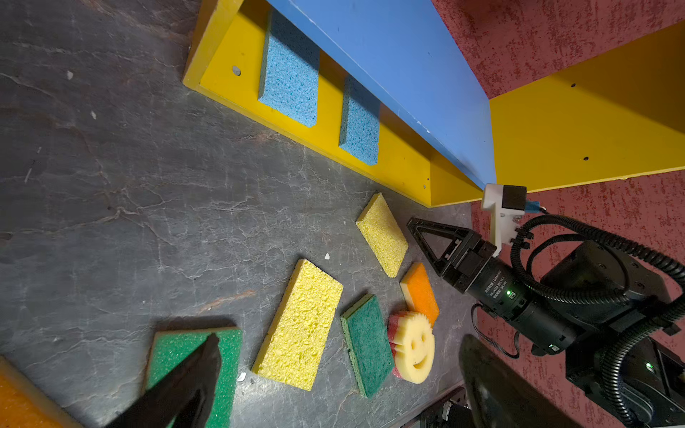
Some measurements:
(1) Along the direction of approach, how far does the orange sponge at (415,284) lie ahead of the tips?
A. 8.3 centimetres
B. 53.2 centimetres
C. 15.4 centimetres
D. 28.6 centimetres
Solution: D
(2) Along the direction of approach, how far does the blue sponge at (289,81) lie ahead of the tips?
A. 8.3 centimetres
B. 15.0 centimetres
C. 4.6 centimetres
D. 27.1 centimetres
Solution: D
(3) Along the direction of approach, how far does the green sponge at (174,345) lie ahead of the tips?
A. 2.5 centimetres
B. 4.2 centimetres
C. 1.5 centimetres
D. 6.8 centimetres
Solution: D
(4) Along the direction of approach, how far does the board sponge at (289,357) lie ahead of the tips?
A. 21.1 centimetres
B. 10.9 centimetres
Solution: B
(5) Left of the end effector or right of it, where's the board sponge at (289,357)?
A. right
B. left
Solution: B
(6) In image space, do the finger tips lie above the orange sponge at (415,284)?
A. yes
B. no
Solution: B
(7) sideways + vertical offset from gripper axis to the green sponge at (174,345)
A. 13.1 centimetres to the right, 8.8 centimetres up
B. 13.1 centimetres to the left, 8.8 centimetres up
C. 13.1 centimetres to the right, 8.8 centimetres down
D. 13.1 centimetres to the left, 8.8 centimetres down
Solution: D
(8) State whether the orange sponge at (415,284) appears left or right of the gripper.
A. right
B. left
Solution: A
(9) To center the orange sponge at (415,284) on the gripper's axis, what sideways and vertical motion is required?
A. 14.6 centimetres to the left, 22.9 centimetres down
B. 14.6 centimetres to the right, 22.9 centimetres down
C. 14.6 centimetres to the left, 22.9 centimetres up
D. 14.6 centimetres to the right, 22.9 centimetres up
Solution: B
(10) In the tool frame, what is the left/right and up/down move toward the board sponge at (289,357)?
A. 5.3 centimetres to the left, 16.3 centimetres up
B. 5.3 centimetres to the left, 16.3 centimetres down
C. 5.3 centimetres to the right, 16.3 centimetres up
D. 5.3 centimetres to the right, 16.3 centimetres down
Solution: B
